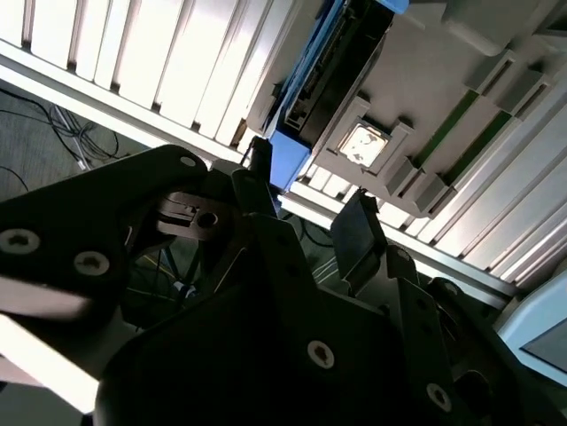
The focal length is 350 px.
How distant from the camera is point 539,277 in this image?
1.308 ft

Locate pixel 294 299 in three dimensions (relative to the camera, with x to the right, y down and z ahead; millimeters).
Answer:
(3, 18, 73)

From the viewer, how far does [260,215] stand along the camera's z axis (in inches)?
3.71

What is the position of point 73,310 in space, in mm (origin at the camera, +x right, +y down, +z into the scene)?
(-37, 17, 61)

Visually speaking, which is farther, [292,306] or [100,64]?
[100,64]

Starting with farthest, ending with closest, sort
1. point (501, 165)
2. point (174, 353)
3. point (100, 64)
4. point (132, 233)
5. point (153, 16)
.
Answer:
1. point (501, 165)
2. point (100, 64)
3. point (153, 16)
4. point (132, 233)
5. point (174, 353)

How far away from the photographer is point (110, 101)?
32.4 centimetres

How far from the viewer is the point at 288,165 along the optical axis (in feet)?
0.57

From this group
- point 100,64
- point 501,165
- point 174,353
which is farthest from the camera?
point 501,165

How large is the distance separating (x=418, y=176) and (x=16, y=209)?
304 mm

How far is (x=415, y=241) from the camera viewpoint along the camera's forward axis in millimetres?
385

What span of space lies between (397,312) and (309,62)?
13.5 centimetres

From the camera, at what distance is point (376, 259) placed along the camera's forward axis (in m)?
0.12

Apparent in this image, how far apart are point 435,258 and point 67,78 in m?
0.42

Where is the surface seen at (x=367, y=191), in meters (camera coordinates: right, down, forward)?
(0.085, -0.020, 0.349)

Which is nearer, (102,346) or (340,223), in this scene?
(102,346)

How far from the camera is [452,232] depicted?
37.7cm

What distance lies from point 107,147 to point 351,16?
1.29 m

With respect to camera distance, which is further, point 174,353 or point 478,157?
point 478,157

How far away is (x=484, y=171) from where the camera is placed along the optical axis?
1.111ft

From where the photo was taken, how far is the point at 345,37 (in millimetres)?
148

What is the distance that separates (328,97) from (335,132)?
0.502ft

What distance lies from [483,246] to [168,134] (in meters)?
0.35
